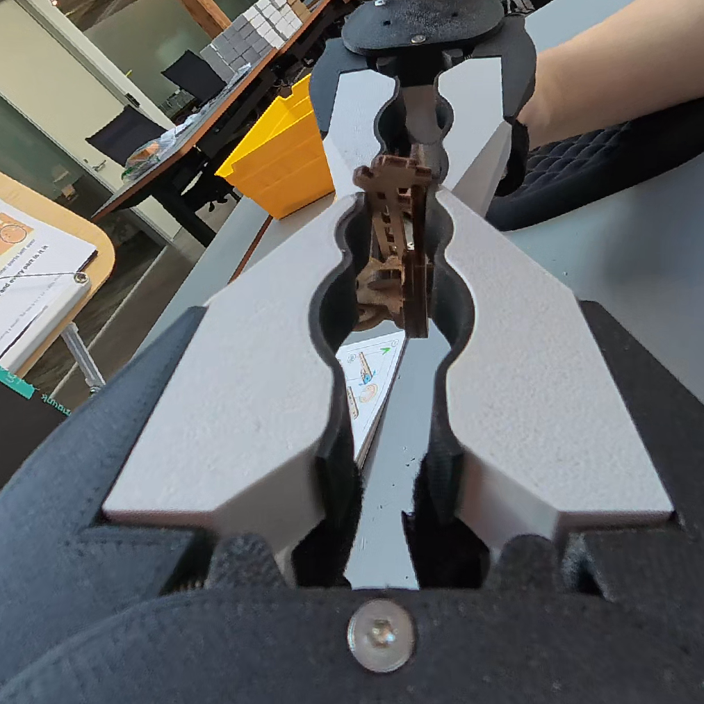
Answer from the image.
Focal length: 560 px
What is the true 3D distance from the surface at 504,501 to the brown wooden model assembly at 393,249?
The distance is about 88 millimetres.

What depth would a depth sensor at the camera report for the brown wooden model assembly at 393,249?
The camera is 146 millimetres from the brown wooden model assembly at 393,249.

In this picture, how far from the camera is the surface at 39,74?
4628 millimetres or so.

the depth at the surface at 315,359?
Its depth is about 87 millimetres.

